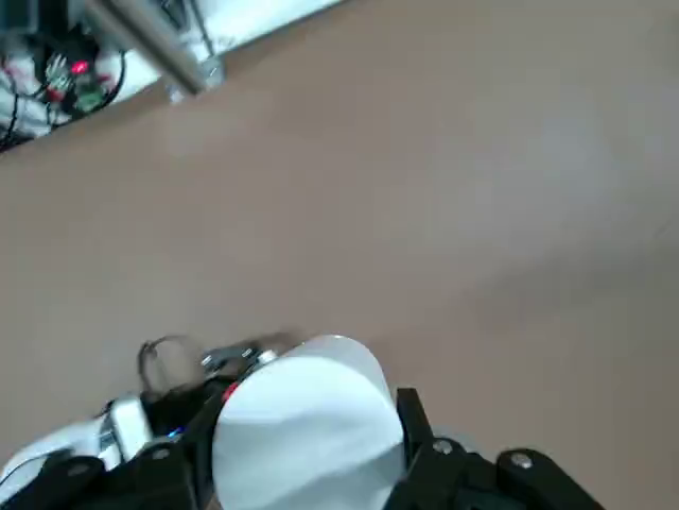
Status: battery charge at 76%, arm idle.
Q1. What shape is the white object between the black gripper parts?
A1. Roughly cylindrical, with a round end

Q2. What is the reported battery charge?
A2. 76%

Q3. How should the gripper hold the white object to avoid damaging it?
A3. Grip its sides gently and evenly

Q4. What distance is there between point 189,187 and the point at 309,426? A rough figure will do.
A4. 49 centimeters

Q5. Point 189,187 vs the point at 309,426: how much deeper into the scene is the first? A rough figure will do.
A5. 42 centimeters

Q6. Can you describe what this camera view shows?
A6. A smooth white object sits between black gripper parts at the bottom of the view, with some wiring beside it. Behind it is a plain brownish surface. In the upper left corner there are cables, a metal bar and a small red light.

